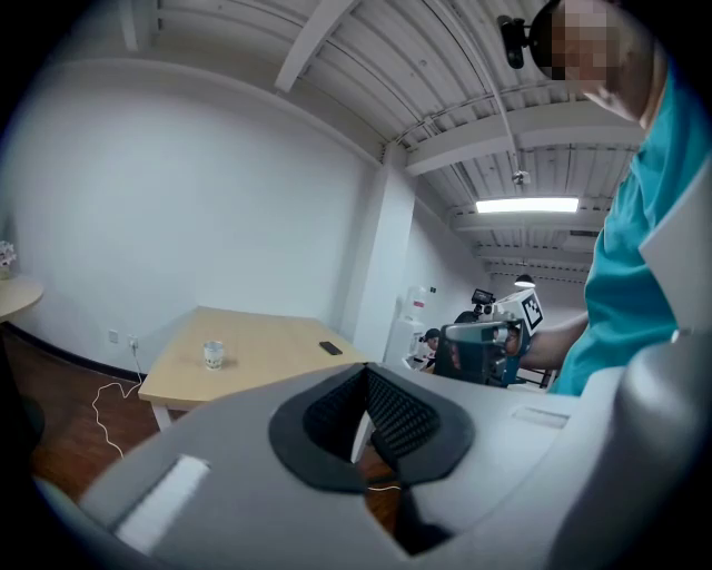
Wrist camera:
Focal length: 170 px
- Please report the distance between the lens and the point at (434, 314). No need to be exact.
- Close to 297 cm.
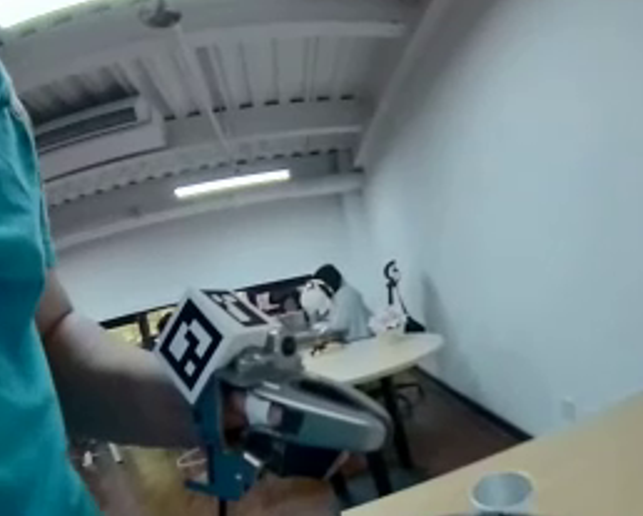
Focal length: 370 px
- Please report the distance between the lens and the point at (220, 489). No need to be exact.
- Close to 28 cm.
